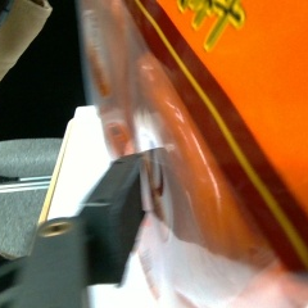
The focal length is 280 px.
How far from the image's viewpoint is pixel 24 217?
1.18m

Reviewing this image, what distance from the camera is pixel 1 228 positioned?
44.79 inches

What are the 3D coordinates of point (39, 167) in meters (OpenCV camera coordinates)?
(-0.548, 0.065, 1.431)

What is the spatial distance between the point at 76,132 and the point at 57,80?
3.609 feet

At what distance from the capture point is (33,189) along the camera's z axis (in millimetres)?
1305

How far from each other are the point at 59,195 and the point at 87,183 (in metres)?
0.03

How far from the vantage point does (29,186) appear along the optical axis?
1320 millimetres

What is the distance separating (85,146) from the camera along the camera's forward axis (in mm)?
372

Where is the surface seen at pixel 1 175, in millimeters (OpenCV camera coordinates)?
(-695, 98, 1389)

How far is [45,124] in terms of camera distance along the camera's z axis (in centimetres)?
153.6

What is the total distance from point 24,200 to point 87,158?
102.6 cm

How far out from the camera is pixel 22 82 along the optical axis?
54.92 inches

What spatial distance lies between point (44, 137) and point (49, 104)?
0.674 feet

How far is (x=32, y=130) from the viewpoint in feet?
5.08
